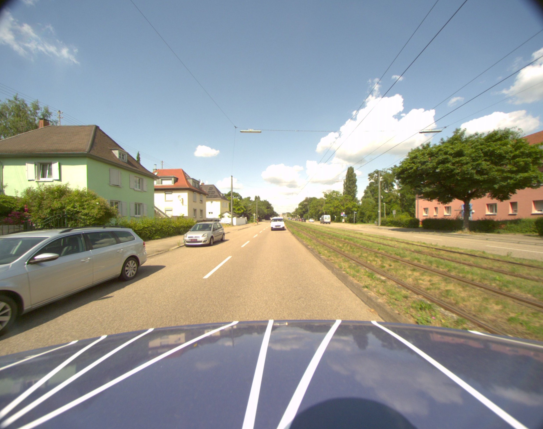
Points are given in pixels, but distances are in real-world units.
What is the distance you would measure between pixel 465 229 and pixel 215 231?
2325 centimetres

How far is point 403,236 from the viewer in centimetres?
1808

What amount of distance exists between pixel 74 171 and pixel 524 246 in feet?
105

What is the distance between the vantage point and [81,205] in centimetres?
1039

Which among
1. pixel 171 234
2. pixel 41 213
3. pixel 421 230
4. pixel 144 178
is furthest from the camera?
pixel 421 230

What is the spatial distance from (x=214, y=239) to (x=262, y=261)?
5791mm

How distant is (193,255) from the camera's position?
978 centimetres

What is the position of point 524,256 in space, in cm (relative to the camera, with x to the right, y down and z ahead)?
(1071, 180, 842)

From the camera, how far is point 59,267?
3.63 m

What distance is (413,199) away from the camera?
59.4 metres

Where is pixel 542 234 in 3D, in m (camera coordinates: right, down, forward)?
(20.72, 1.52, 15.24)

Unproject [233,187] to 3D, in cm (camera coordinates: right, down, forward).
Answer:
(-821, -581, 4307)

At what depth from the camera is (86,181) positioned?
16.4 meters

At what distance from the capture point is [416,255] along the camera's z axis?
7.92 meters

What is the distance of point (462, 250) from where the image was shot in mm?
10094

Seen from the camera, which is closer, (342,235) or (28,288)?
(28,288)

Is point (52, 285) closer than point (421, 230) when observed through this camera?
Yes

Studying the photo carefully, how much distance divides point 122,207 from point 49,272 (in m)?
19.9

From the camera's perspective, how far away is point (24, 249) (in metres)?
3.55

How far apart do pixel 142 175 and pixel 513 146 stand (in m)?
35.0

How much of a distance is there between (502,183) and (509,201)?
10.7 meters

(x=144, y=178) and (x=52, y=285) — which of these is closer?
(x=52, y=285)

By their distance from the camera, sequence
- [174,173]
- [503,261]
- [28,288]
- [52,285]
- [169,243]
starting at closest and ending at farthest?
[28,288] < [52,285] < [503,261] < [169,243] < [174,173]
